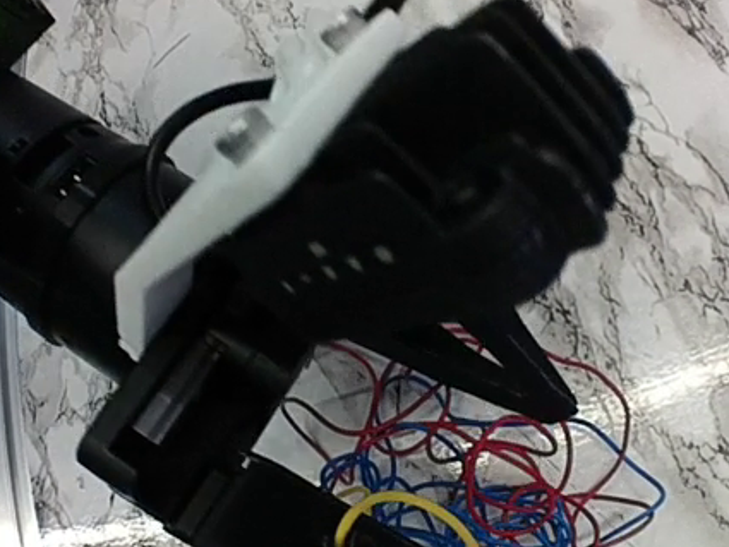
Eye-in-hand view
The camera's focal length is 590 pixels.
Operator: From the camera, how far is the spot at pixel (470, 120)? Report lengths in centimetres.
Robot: I'd say 5.7 centimetres.
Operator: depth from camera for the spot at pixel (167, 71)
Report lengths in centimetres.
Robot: I'd estimate 31.0 centimetres.
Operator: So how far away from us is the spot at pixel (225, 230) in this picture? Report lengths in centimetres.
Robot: Its depth is about 7.5 centimetres.
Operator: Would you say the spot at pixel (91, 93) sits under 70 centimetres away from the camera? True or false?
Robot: true
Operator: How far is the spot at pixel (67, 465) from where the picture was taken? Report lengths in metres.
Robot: 0.253 metres from the camera.
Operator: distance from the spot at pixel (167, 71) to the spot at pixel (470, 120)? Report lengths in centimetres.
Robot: roughly 29.9 centimetres
